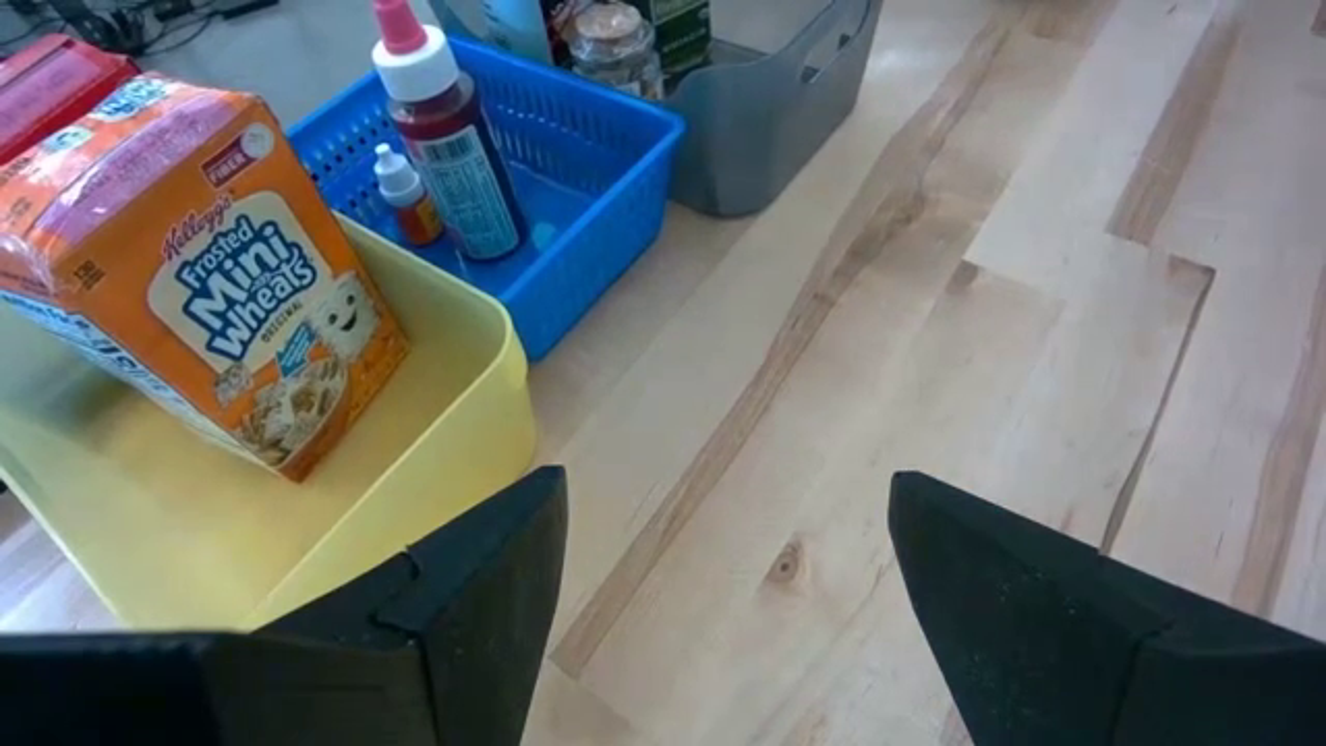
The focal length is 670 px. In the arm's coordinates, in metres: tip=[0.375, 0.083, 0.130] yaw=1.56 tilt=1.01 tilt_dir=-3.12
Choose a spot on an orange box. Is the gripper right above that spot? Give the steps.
Orange box: at (237, 301)
Where the gripper would land: (724, 682)
Offset right in the picture: about -0.145 m
Offset up in the picture: about 0.090 m
Picture right, in the arm's axes = (cos(yaw), sin(yaw)) = (cos(1.56), sin(1.56)) = (0.011, 1.000)
Picture up, in the arm's axes = (-sin(yaw), cos(yaw)) = (-1.000, 0.011)
Move = offset right * picture right + offset up * picture up = -0.145 * (0.011, 1.000) + 0.090 * (-1.000, 0.011) = (-0.092, -0.144) m
Goal = tip + move = (0.375, 0.083) + (-0.092, -0.144) = (0.283, -0.061) m
Distance to move = sqrt((-0.092)^2 + (-0.144)^2) = 0.171 m
Lined up (within 0.02 m)? 0.171 >= 0.02, so no
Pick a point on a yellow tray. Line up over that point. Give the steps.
Yellow tray: at (270, 517)
Where the gripper would land: (724, 682)
Offset right in the picture: about -0.167 m
Offset up in the picture: about 0.059 m
Picture right, in the arm's axes = (cos(yaw), sin(yaw)) = (cos(1.56), sin(1.56)) = (0.011, 1.000)
Picture up, in the arm's axes = (-sin(yaw), cos(yaw)) = (-1.000, 0.011)
Move = offset right * picture right + offset up * picture up = -0.167 * (0.011, 1.000) + 0.059 * (-1.000, 0.011) = (-0.061, -0.166) m
Goal = tip + move = (0.375, 0.083) + (-0.061, -0.166) = (0.314, -0.083) m
Distance to move = sqrt((-0.061)^2 + (-0.166)^2) = 0.177 m
Already lined up (within 0.02 m)? 0.177 >= 0.02, so no
